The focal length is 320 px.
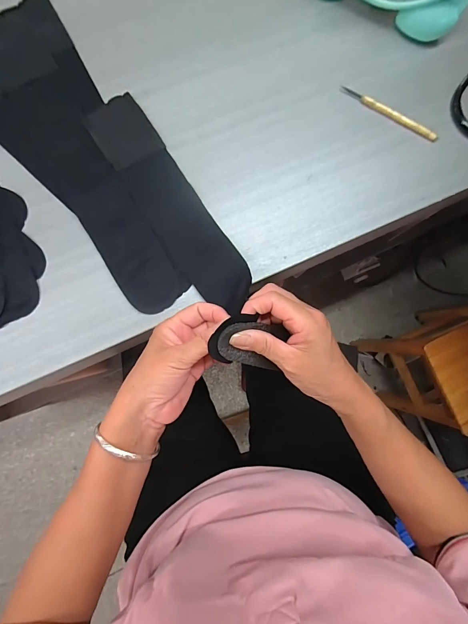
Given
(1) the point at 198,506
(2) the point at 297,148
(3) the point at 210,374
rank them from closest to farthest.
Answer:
(1) the point at 198,506 < (2) the point at 297,148 < (3) the point at 210,374

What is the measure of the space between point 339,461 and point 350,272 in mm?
675

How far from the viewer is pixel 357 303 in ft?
3.743

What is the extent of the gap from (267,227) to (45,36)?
380 mm

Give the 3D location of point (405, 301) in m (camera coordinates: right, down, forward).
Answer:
(0.612, -0.039, 1.138)

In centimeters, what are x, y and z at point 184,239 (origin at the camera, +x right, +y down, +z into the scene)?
(-6.3, -9.1, 40.3)

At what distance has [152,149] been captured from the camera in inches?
16.20

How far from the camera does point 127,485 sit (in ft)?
0.966

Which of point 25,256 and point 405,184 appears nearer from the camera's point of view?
point 25,256

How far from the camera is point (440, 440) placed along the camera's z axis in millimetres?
1032

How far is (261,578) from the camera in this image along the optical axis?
0.827 feet

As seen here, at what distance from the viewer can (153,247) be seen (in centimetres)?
39.8

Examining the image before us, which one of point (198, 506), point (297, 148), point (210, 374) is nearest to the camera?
point (198, 506)

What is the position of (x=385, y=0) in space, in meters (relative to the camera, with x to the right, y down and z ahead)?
(0.205, -0.420, 0.430)

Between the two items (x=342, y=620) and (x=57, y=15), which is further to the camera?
(x=57, y=15)

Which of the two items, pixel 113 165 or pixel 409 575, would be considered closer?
pixel 409 575

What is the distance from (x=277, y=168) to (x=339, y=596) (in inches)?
17.21

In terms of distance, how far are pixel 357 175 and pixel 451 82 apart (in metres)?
0.193

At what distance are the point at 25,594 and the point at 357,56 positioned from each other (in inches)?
27.90

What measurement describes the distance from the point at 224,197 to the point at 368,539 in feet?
1.349

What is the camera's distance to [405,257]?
1135 millimetres

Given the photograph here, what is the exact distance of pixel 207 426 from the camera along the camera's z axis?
1.819 feet

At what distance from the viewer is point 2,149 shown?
40.6cm
